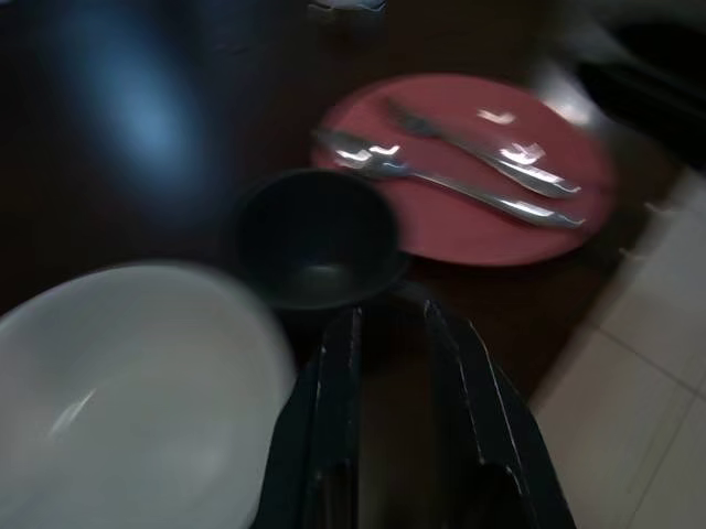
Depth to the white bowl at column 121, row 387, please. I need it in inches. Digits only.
8.9
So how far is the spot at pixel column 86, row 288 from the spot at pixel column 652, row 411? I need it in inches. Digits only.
41.5
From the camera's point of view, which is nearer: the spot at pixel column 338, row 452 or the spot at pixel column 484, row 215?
spot at pixel column 338, row 452
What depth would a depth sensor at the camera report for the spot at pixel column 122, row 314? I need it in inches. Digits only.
9.0
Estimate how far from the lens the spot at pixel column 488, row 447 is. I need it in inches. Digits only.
2.6
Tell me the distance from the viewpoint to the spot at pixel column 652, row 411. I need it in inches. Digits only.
36.3
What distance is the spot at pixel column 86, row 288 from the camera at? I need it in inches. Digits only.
8.8
